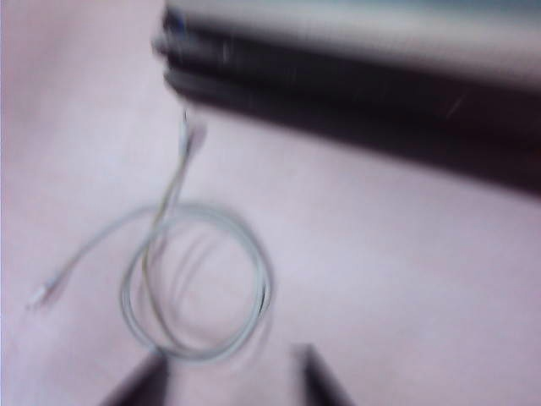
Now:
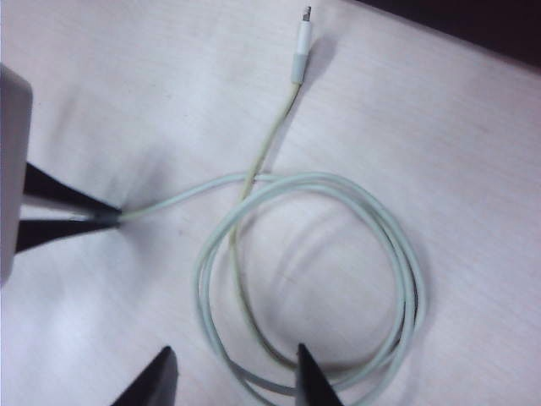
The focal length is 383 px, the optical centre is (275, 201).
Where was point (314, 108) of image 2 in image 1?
[194, 172]
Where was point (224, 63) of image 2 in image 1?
[134, 149]
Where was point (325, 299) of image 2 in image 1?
[211, 297]
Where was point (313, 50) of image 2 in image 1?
[191, 137]
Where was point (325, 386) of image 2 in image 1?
on the gripper
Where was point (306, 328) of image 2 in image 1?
[200, 321]
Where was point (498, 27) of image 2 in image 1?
[283, 115]
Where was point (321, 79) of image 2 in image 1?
[198, 153]
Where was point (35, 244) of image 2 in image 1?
moved
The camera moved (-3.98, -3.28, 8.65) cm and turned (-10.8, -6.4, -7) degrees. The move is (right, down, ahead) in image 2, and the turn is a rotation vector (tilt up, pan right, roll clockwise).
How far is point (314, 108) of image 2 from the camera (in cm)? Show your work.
In image 1: (194, 172)
Lens distortion: small
With the camera's turn undone = (194, 172) rotated by (10.8, 6.4, 7) degrees = (244, 91)
Parallax in x = 244 - 314 = -70 px
Pixels from centre = 244 - 275 = -31 px
Depth = (focal length * move right - pixels from centre * move ahead) / parallax = (383 * (-3.98) - (-31) * 8.65) / (-70) = (-1524.34 - (-268.15)) / (-70) = -1256.19 / (-70) = 17.9 cm
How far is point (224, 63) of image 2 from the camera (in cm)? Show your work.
In image 1: (134, 149)
Lens distortion: small
With the camera's turn undone = (134, 149) rotated by (10.8, 6.4, 7) degrees = (187, 61)
Parallax in x = 187 - 224 = -37 px
Pixels from centre = 187 - 275 = -88 px
Depth = (focal length * move right - pixels from centre * move ahead) / parallax = (383 * (-3.98) - (-88) * 8.65) / (-37) = (-1524.34 - (-761.2)) / (-37) = -763.14 / (-37) = 20.6 cm
